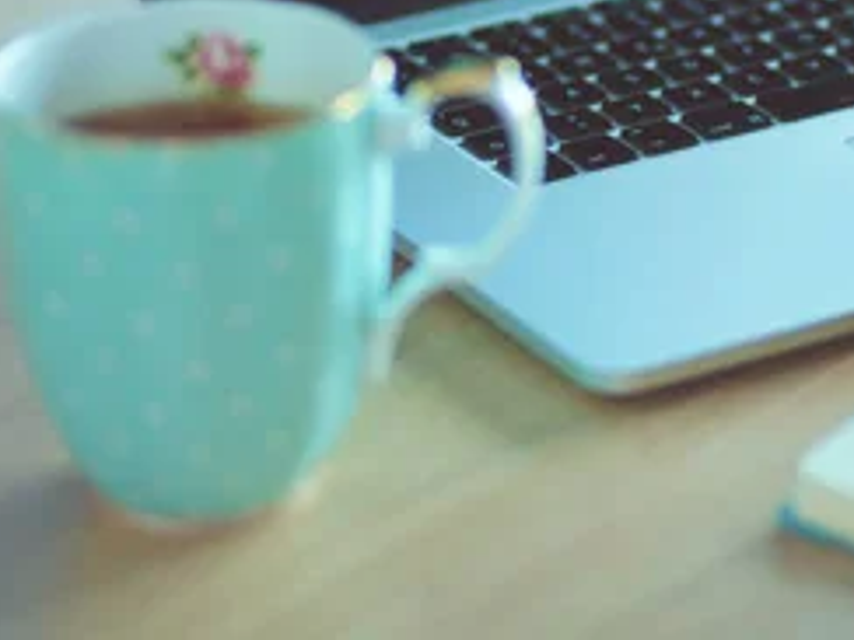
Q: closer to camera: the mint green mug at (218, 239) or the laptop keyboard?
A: the mint green mug
